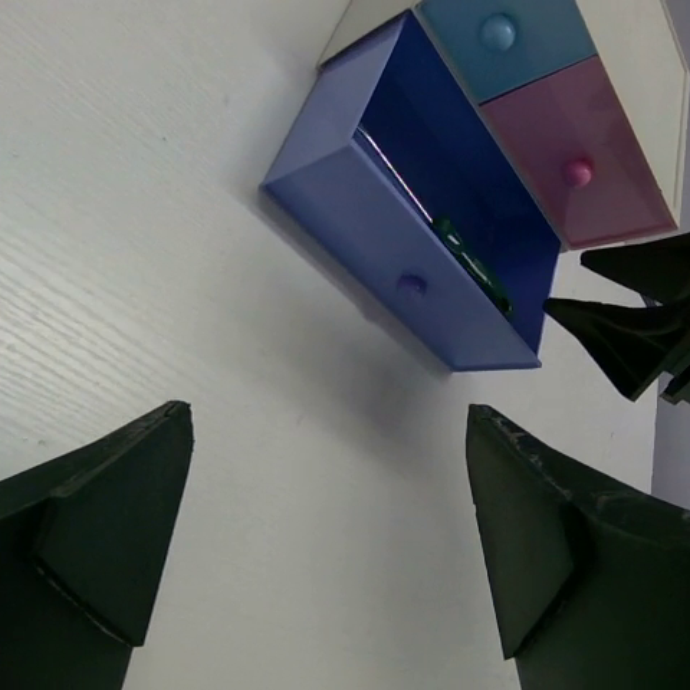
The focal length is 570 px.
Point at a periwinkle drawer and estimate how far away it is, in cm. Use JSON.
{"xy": [394, 94], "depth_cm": 42.2}
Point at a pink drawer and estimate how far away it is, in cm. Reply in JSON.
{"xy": [564, 130], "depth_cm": 35.8}
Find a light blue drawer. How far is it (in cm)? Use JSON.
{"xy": [503, 43], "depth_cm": 31.8}
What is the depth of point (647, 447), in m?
0.798
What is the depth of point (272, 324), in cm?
33.1
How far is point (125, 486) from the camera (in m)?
0.107
